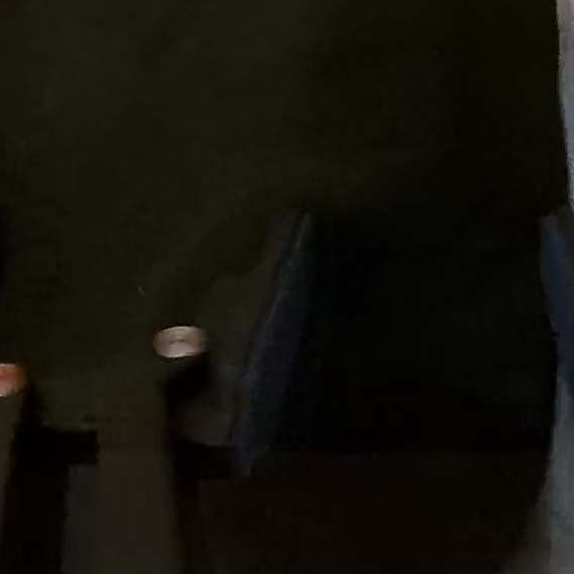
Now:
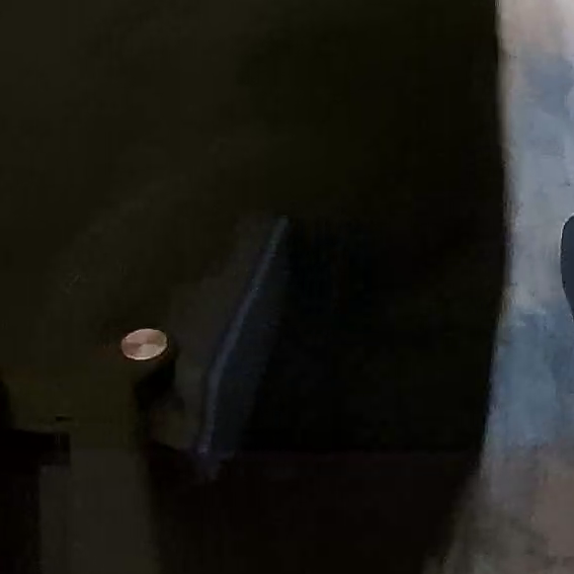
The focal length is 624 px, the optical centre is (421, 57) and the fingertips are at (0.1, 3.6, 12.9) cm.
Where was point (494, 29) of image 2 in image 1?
[551, 14]
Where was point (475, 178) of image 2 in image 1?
[528, 172]
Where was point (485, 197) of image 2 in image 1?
[543, 193]
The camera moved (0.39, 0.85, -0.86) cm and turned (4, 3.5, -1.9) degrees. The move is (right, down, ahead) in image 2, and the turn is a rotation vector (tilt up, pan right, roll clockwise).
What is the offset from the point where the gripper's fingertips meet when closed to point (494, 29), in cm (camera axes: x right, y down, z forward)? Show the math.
Match in image 1: (551, 14)
Lens distortion: small
With the camera's turn undone = (551, 14) rotated by (-4, -3.5, 1.9) degrees = (512, 62)
Parallax in y = 62 - 29 = 33 px
Pixels from centre = 62 - 57 = 5 px
Depth = (focal length * move down - pixels from centre * move ahead) / parallax = (624 * 0.85 - 5 * (-0.86)) / 33 = (530.4 - (-4.3)) / 33 = 534.7 / 33 = 16.2 cm
Right of the camera = (x - centre x) * depth / focal length = (494 - 421) * 16.2 / 624 = 1.9 cm
Down from the camera = (y - centre y) * depth / focal length = (29 - 57) * 16.2 / 624 = -0.7 cm
Offset = (right, down, depth) - fingertips = (1.9, -0.7, 16.2) - (0.1, 3.6, 12.9) = (1.8, -4.3, 3.3) cm
If I closed now, would that point be between the fingertips? no
